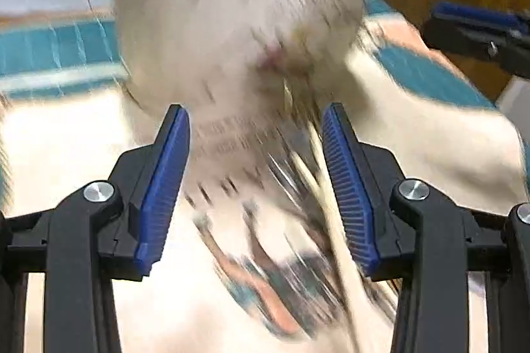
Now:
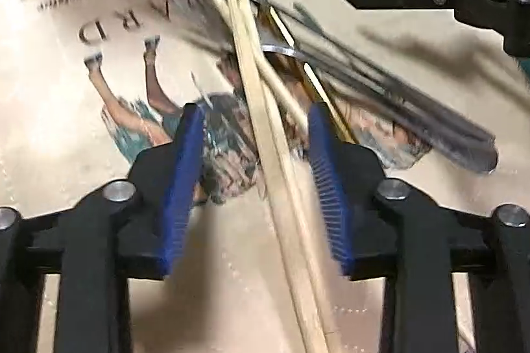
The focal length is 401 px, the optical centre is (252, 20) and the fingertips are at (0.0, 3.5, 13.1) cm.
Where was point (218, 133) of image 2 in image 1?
[310, 285]
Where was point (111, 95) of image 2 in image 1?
[222, 254]
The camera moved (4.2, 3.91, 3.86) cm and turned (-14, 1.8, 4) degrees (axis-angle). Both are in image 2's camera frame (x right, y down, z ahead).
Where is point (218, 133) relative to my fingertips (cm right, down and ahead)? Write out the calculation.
Match in image 1: (310, 285)
Lens distortion: too large to triangulate
Depth ≈ 14.7 cm
Right of the camera ≈ -1.3 cm
Down from the camera ≈ 4.3 cm
Offset = (right, down, depth) − fingertips = (-1.3, 4.3, 14.7) − (0.0, 3.5, 13.1) = (-1.3, 0.8, 1.6) cm
Would closing now pinch that exact spot? maybe
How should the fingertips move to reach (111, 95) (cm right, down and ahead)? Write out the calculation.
Match in image 1: (222, 254)
Lens distortion: large, but it has little effect on this depth
Without the rotation = (222, 254) rotated by (14, -1.8, -4) degrees = (225, 139)
Parallax in x = 225 − 111 = 114 px
Pixels from centre = 225 − 252 = -27 px
Depth = (focal length × move right − pixels from centre × move ahead) ÷ parallax = (401 × 4.2 − (-27) × 3.86) ÷ 114 = (1684.2 − (-104.22)) ÷ 114 = 1788.42 ÷ 114 = 15.7 cm
Right of the camera ≈ -5.8 cm
Down from the camera ≈ 3.1 cm
Offset = (right, down, depth) − fingertips = (-5.8, 3.1, 15.7) − (0.0, 3.5, 13.1) = (-5.8, -0.4, 2.6) cm
Would closing now pinch that exact spot? no
